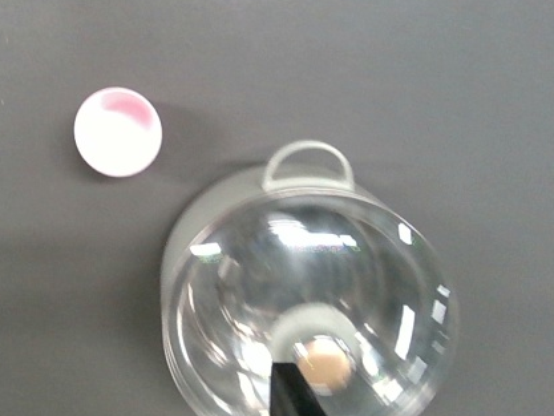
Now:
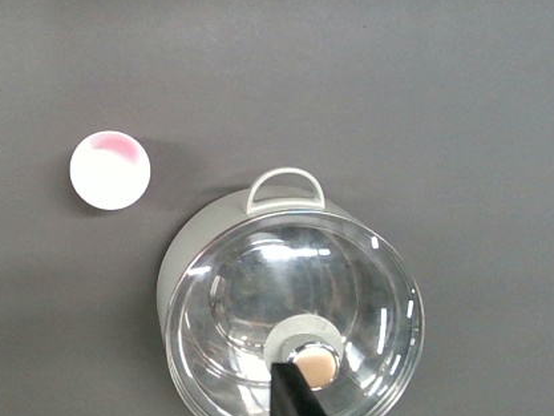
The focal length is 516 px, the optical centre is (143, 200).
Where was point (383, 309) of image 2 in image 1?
[405, 306]
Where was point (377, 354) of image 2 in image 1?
[399, 357]
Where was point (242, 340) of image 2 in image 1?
[250, 329]
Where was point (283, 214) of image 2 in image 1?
[305, 194]
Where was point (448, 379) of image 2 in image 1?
[475, 392]
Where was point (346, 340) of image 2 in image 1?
[361, 338]
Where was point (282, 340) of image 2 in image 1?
[291, 332]
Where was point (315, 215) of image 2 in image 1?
[340, 198]
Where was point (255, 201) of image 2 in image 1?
[275, 177]
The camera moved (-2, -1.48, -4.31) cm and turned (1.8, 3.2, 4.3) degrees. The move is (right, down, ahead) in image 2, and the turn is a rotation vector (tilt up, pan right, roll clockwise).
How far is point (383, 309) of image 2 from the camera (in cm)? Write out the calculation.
In image 1: (405, 306)
Lens distortion: small
Corrected for the turn = (405, 306) rotated by (-1.8, -3.2, -4.3) degrees = (379, 301)
Disparity in y = 301 - 309 = -8 px, too small to triangulate
Depth ~ 52.4 cm
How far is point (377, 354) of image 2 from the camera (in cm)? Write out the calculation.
In image 1: (399, 357)
Lens distortion: small
Corrected for the turn = (399, 357) rotated by (-1.8, -3.2, -4.3) degrees = (378, 352)
Disparity in y = 352 - 354 = -2 px, too small to triangulate
Depth ~ 52.0 cm
